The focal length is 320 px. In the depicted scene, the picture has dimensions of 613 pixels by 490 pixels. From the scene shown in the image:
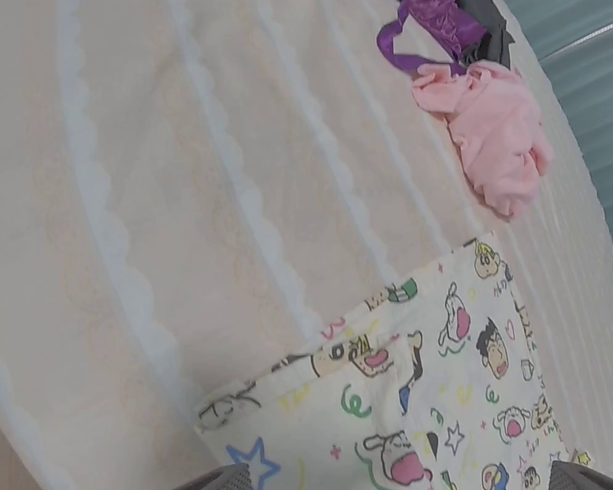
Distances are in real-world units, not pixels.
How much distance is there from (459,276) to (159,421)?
248mm

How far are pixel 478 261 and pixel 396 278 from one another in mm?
115

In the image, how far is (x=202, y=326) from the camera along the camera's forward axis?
6.11 inches

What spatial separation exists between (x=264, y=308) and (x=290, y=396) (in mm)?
49

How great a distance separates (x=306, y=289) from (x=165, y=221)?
8.5 cm

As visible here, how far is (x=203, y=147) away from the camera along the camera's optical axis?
18.9cm

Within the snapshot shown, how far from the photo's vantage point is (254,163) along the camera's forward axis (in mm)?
203

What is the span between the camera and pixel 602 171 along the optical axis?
103.4cm

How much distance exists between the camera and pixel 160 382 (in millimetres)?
137

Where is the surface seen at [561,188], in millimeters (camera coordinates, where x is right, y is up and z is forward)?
(540, 153, 561)

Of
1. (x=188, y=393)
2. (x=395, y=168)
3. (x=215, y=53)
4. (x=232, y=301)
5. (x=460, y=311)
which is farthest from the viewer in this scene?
(x=395, y=168)

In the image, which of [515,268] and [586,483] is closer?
[586,483]

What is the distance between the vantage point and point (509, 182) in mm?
301

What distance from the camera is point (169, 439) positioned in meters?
0.128

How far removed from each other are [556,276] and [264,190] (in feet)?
1.541

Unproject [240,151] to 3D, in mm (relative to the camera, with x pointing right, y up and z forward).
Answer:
(-41, 56, 200)

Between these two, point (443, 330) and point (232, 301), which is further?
point (443, 330)

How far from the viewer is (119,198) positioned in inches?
6.19

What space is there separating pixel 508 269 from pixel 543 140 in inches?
7.42

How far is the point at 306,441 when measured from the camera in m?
0.137

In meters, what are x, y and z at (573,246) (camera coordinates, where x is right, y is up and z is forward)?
(0.527, 0.022, 0.502)

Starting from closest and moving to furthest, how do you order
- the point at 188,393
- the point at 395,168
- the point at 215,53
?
the point at 188,393 < the point at 215,53 < the point at 395,168
